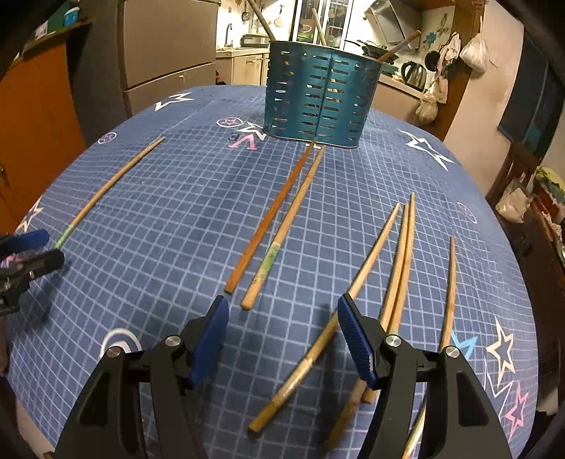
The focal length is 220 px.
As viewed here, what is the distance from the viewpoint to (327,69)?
0.196 metres

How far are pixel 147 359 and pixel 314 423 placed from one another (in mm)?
94

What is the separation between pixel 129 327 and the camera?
0.109m

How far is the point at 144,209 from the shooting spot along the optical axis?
17.3cm

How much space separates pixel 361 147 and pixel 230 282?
27.7 cm

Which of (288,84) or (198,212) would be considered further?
(288,84)

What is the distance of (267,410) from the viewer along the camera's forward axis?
8.9cm

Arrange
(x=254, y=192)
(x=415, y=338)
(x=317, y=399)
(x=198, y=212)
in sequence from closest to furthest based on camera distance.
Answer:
(x=317, y=399)
(x=415, y=338)
(x=198, y=212)
(x=254, y=192)

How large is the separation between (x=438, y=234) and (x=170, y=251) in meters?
0.260

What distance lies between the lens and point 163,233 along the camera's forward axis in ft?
0.520

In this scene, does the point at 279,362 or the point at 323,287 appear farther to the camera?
the point at 323,287

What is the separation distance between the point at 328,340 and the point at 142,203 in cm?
19.8

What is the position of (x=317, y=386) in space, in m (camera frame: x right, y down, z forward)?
(0.020, 0.084, 0.103)

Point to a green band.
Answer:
[64,236]

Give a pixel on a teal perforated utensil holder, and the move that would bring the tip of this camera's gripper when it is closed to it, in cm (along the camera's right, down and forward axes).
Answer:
(319, 97), offset (4.6, -21.7, 9.9)

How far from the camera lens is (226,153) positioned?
9.43 inches

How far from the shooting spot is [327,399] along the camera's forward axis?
0.098 meters

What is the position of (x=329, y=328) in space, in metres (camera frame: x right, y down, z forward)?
(0.029, 0.053, 0.123)

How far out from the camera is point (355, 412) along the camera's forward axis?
91mm
